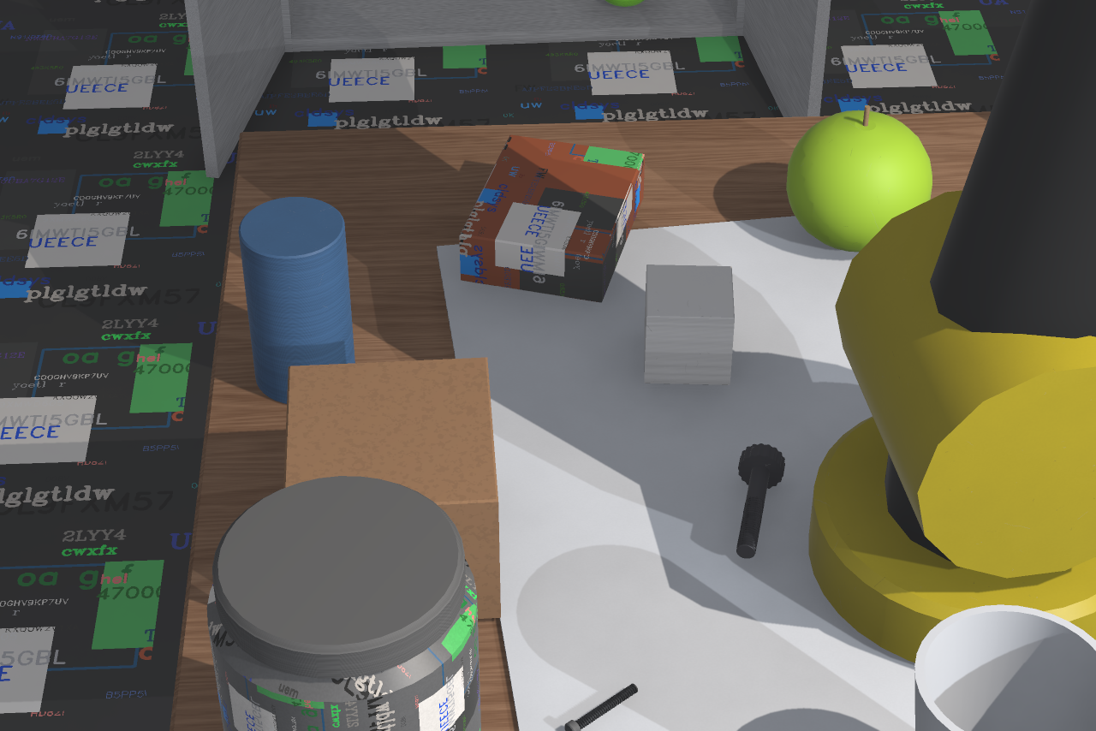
### Estimate the extra distance from the camera to the box @ x=552, y=218 compared with the jar @ x=344, y=613.
a) 0.135 m
b) 0.336 m
c) 0.213 m
d) 0.531 m
b

### Taking depth into account, what's the distance between the cylinder @ x=295, y=288 and the bolt @ x=601, y=709?
a) 0.442 m
b) 0.230 m
b

### What distance is the bolt @ x=601, y=709 from the camera at?
a) 0.789 m
b) 0.218 m
c) 0.415 m
a

